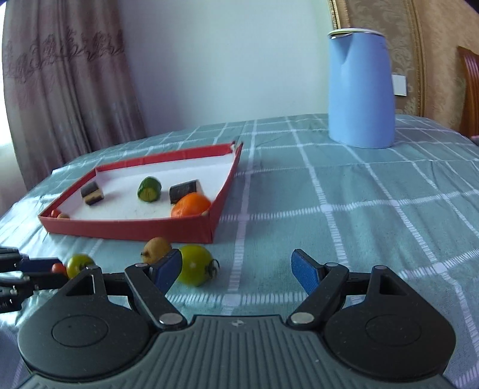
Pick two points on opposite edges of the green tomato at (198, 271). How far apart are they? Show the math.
Physical span ≈ 3.2 cm
Edge pixels: (197, 286), (200, 245)
Span in pixels = √((200 − 197)² + (286 − 245)²) = 41 px
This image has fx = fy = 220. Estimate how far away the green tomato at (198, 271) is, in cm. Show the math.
Depth = focal length × physical span / span in pixels = 220 × 3.2 / 41 = 17.2 cm
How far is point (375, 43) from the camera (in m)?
0.27
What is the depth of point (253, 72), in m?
0.99
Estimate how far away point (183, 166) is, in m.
0.38
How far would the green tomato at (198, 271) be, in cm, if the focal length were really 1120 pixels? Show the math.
Depth = focal length × physical span / span in pixels = 1120 × 3.2 / 41 = 87.4 cm
